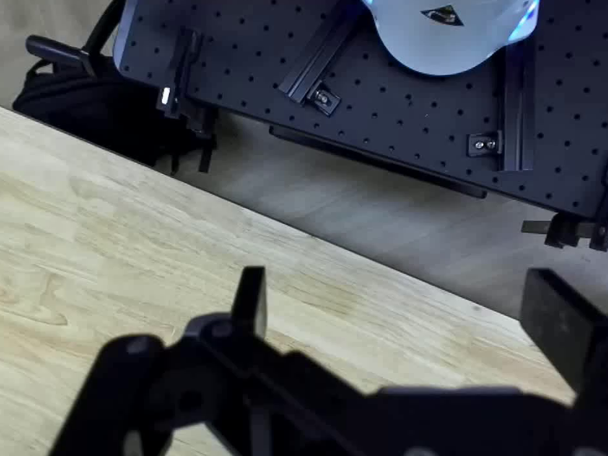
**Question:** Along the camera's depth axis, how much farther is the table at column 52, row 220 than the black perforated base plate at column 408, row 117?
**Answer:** 130 mm

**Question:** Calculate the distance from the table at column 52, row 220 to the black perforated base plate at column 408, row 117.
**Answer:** 504 mm

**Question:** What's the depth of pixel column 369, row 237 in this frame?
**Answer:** 1335 mm

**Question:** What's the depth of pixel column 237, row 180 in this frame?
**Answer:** 1375 mm

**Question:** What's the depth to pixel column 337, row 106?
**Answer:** 549 mm

